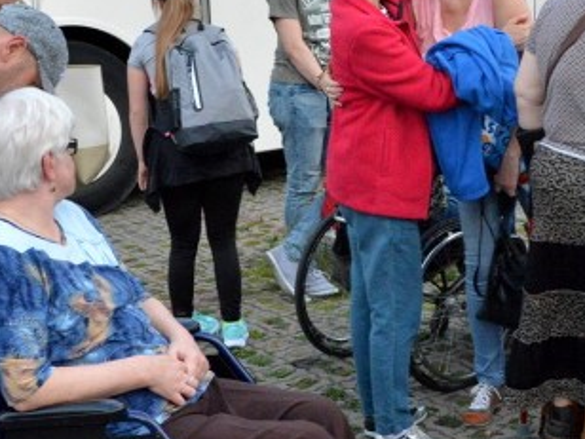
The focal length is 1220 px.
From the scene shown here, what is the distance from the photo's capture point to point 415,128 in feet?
13.2

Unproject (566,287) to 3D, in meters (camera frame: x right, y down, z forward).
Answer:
(0.87, 0.22, 3.82)

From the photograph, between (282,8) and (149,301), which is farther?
(282,8)

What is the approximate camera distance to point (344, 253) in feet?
17.3

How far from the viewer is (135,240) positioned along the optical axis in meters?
7.58

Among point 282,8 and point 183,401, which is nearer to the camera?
point 183,401

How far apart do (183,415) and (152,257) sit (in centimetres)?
435

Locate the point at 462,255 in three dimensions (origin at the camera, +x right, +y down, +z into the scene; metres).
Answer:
(0.70, 0.15, 4.94)

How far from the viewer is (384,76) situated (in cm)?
381

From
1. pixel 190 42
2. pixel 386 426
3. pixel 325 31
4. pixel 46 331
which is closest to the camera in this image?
pixel 46 331

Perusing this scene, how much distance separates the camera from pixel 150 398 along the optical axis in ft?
9.48

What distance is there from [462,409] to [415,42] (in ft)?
4.99

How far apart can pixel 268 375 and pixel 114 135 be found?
11.7 ft

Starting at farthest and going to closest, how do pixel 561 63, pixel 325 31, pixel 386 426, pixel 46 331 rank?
pixel 325 31, pixel 386 426, pixel 561 63, pixel 46 331

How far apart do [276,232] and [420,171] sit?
3.64 m

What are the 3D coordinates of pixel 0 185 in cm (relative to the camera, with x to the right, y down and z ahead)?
(-64, -8, 278)

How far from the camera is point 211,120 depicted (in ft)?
16.2

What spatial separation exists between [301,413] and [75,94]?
5.28 m

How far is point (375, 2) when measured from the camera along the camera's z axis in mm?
3898

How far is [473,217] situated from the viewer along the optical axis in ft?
14.5

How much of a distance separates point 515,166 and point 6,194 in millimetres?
2006

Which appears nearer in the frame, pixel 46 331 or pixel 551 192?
pixel 46 331

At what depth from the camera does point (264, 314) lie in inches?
238
